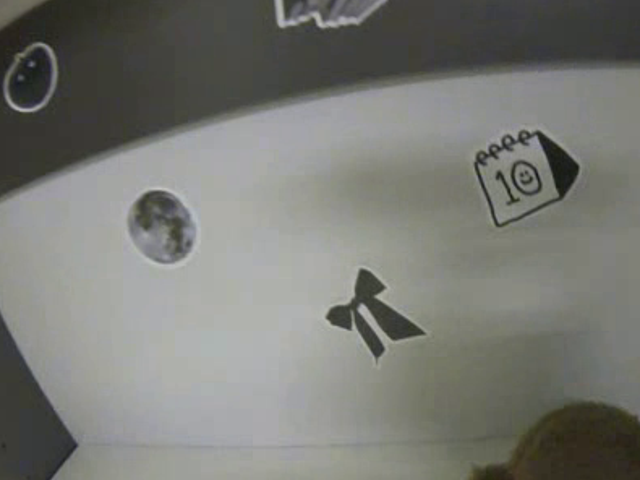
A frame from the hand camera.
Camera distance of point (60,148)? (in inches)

10.2 in

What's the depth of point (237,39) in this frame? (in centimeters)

21.8 cm

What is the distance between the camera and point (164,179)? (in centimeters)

24.9 cm

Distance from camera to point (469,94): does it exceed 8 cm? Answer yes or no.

Yes

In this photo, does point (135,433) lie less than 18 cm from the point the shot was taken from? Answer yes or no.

No

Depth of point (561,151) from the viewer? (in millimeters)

195 mm

